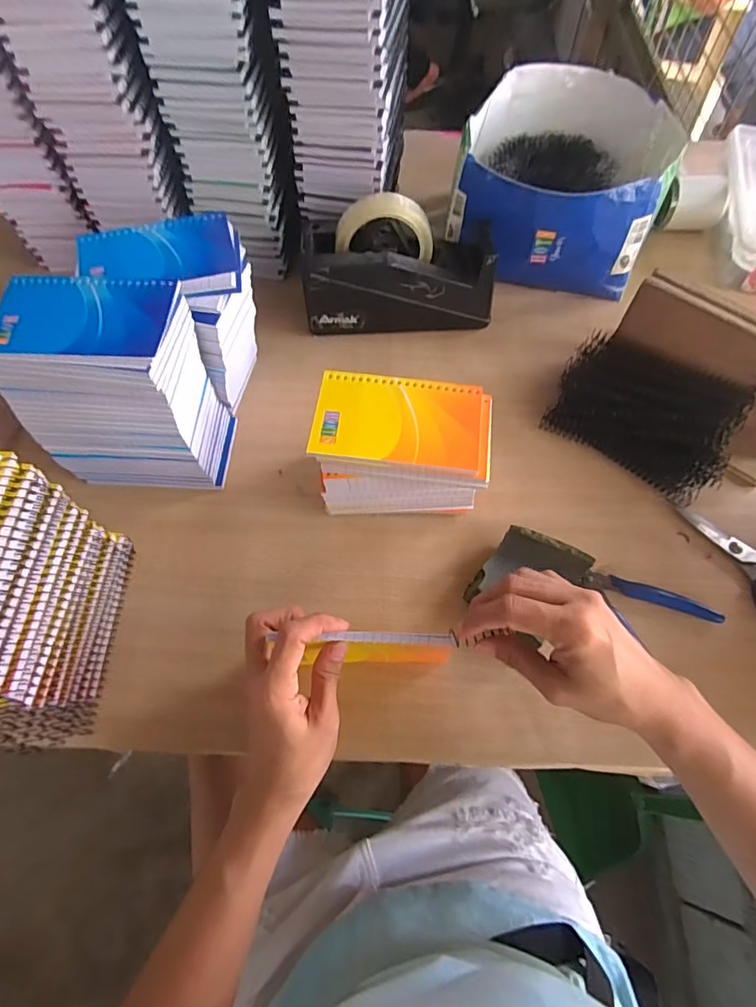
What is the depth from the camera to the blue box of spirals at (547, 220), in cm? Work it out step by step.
Opposite edges: (601, 69), (507, 283)
True span across the view: about 27.6 cm
Apparent span = sqrt((601 - 507)^2 + (283 - 69)^2) = 234 px
Focal length: about 510 px
Depth = focal length * true span / apparent span = 510 * 27.6 / 234 = 60.2 cm
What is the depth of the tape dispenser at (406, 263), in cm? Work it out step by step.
Opposite edges: (300, 263), (494, 263)
True span across the view: about 21.0 cm
Apparent span = 494 - 300 = 194 px
Depth = focal length * true span / apparent span = 510 * 21.0 / 194 = 55.2 cm
